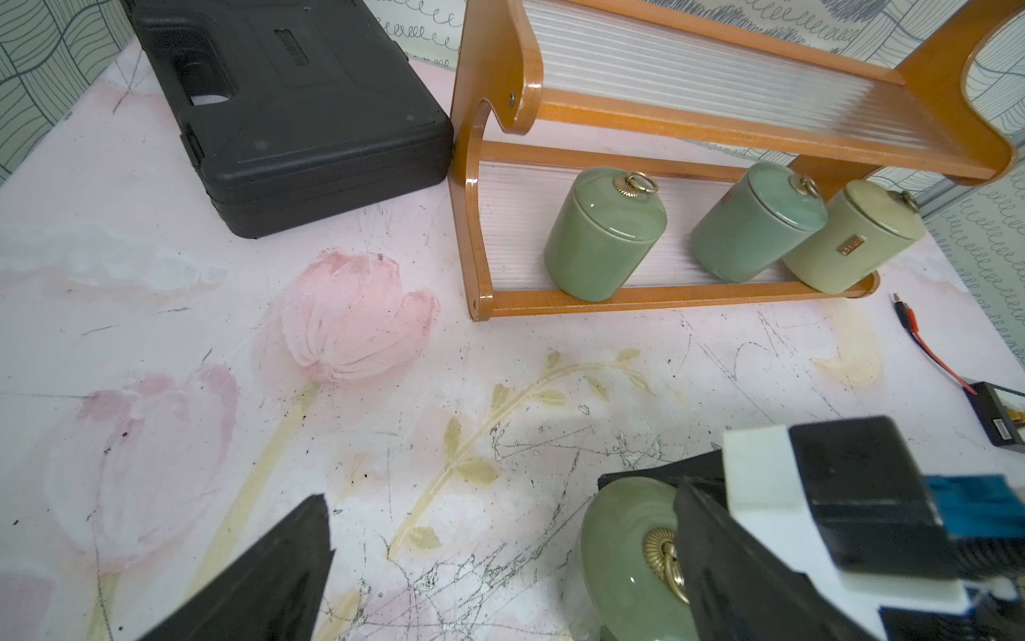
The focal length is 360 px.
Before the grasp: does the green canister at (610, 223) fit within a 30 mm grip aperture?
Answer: Nope.
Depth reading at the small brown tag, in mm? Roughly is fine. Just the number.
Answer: 355
